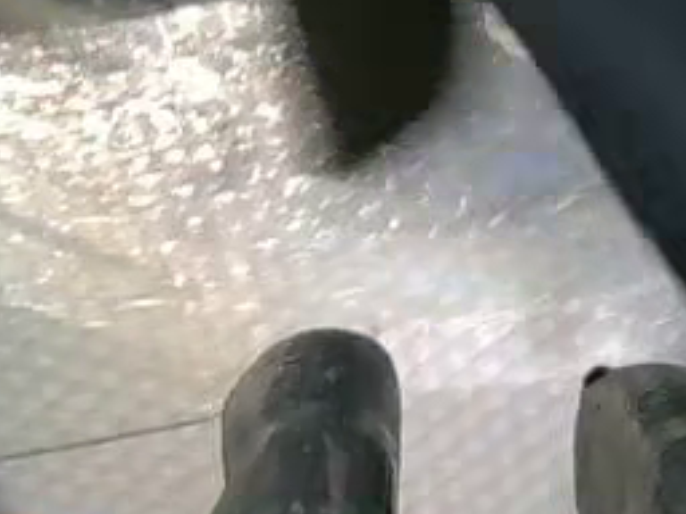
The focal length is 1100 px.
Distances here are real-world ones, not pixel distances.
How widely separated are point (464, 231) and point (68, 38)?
0.119 meters

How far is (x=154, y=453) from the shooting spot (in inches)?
12.35

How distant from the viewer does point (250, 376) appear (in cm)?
9.8

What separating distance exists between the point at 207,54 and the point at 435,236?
0.078 m

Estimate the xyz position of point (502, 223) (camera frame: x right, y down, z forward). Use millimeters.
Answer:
(44, -9, 297)

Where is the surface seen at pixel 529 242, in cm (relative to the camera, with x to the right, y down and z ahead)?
(5.1, -0.4, 29.8)

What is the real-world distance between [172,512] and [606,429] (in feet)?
0.819

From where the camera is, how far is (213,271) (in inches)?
11.84

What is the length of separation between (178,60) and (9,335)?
9.0cm

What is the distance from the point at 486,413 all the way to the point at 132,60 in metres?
0.137

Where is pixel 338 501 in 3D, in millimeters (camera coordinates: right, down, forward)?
(0, 16, 69)

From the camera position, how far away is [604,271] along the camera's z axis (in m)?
0.299

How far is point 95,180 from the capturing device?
0.297 meters

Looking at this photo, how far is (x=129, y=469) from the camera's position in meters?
0.316

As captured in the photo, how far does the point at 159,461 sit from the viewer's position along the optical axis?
0.315m

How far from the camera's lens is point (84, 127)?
0.969 feet

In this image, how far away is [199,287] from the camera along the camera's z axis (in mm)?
302

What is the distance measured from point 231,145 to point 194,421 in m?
0.079
